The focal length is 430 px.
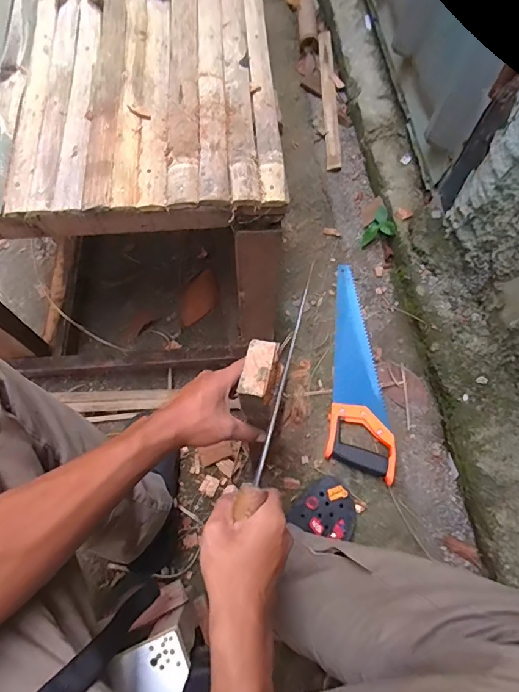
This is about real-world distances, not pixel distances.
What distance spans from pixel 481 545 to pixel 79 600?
2.023 ft

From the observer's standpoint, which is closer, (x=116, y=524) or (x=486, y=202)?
(x=116, y=524)

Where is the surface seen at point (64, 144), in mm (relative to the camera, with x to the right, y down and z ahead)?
(-202, -209, 441)

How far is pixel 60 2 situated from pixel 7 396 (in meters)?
0.488

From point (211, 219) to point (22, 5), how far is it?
382mm

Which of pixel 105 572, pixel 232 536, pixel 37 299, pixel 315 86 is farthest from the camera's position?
pixel 315 86

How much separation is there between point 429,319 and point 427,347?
5.6 cm

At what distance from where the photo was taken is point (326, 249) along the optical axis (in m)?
0.927

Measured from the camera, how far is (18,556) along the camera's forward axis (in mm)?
296

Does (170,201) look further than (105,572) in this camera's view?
No

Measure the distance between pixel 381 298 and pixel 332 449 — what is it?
13.40 inches

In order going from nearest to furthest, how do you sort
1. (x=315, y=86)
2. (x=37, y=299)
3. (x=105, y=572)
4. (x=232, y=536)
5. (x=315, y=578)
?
1. (x=232, y=536)
2. (x=315, y=578)
3. (x=105, y=572)
4. (x=37, y=299)
5. (x=315, y=86)

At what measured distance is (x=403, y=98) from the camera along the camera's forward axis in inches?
37.45

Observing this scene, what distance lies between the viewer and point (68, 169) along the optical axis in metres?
0.429

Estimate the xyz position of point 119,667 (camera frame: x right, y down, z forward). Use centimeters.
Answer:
(-15.1, 34.7, 46.0)

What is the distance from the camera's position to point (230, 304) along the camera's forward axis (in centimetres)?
85.0

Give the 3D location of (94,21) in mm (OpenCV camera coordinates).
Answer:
(-201, -397, 521)

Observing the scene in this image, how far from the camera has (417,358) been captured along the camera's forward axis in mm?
840

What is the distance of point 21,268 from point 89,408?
0.349 meters

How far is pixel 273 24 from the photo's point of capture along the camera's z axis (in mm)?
1188

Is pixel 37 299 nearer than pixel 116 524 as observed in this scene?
No

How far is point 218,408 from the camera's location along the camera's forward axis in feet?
1.541

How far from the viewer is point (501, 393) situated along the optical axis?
72.4 centimetres
